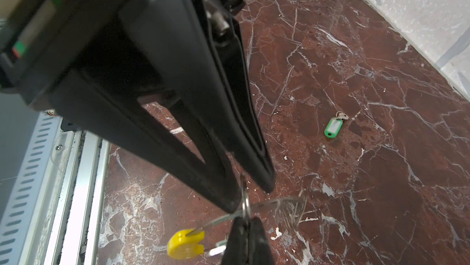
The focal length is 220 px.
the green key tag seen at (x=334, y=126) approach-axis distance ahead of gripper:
10.9 inches
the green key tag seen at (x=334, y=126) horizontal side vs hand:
Right
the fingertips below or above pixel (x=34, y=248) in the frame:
Above
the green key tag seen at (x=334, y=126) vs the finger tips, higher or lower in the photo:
Higher
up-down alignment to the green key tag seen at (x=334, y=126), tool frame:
Down: 5.1 inches
